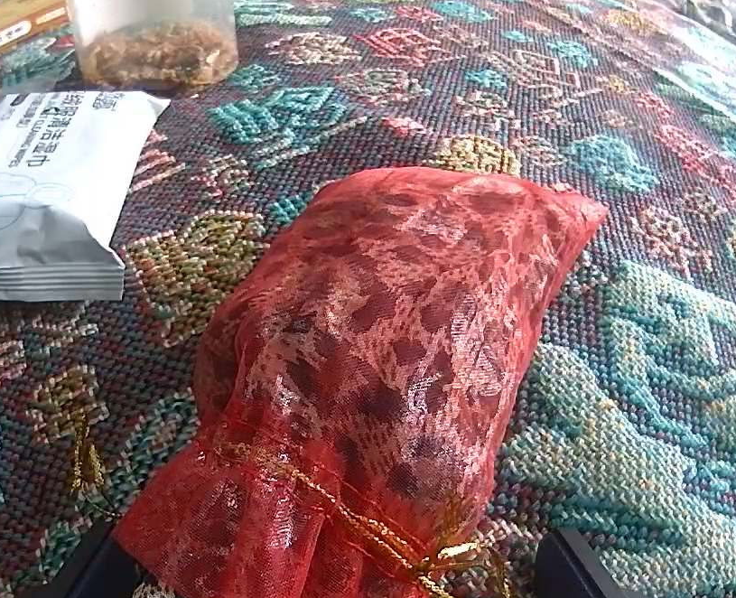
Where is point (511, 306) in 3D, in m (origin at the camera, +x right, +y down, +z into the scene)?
(0.028, 0.001, 0.105)

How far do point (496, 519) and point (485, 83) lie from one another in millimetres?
218

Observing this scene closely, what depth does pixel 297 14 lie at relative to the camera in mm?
323

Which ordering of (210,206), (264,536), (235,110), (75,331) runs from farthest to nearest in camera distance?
(235,110)
(210,206)
(75,331)
(264,536)

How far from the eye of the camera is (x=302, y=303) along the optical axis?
91 mm

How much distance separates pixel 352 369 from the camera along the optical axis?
0.085 meters

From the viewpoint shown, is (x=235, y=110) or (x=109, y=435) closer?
(x=109, y=435)

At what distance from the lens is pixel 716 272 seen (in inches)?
7.10

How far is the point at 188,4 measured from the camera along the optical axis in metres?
0.224

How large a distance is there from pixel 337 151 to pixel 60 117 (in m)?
0.107

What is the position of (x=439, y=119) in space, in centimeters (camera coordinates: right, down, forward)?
(3.1, -7.7, 23.0)

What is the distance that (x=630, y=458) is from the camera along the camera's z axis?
12.2 centimetres

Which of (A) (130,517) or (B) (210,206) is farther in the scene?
(B) (210,206)

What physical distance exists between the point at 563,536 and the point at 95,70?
0.272 metres

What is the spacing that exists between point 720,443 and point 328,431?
0.118 meters

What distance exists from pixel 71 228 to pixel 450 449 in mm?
123

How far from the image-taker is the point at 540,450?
0.411 feet

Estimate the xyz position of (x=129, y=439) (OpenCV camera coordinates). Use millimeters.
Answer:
(-57, 33, 123)

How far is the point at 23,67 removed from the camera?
292mm

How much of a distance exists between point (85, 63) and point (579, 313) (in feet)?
0.819

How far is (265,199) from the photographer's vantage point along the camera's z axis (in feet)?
0.616

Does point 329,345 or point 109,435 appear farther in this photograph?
point 109,435

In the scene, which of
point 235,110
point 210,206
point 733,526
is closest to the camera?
point 733,526
